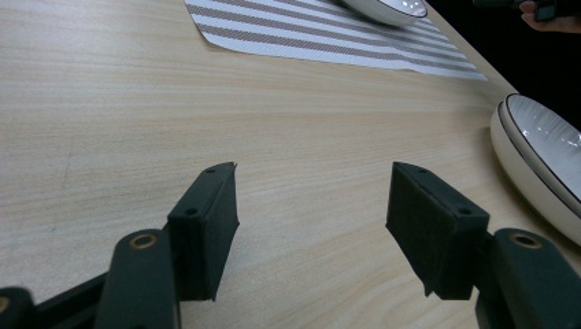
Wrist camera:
Checking: how far is point [487, 81] from my camera right now? Tell me briefly. About 44.4 centimetres from the camera.
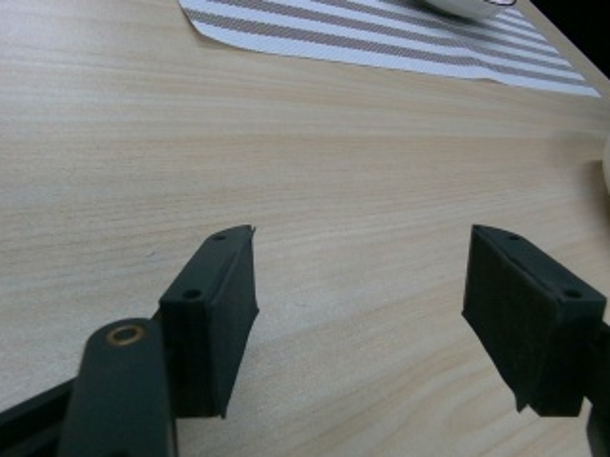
Checking: how far is point [504, 98] from my camera right now? Tell me briefly. About 30.6 centimetres from the camera.
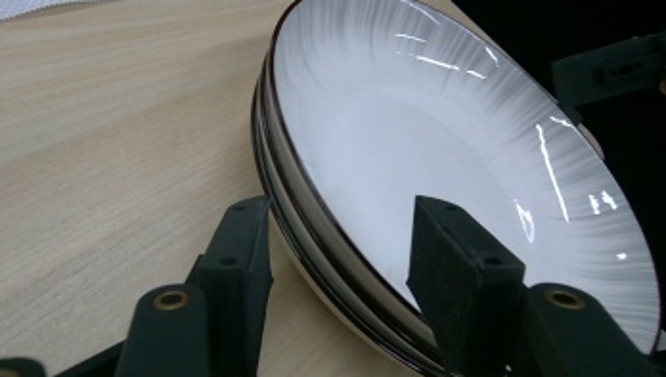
Checking: how far is point [515, 138] from my camera right now? Tell me briefly. About 23.6 centimetres from the camera.
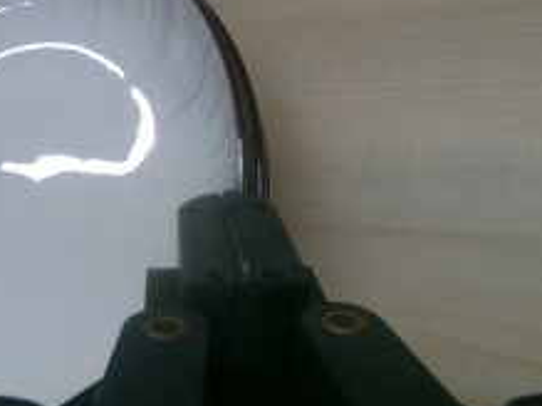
Checking: how far is point [80, 256] from my camera right now? Tell me briefly. About 17.2 centimetres from the camera.
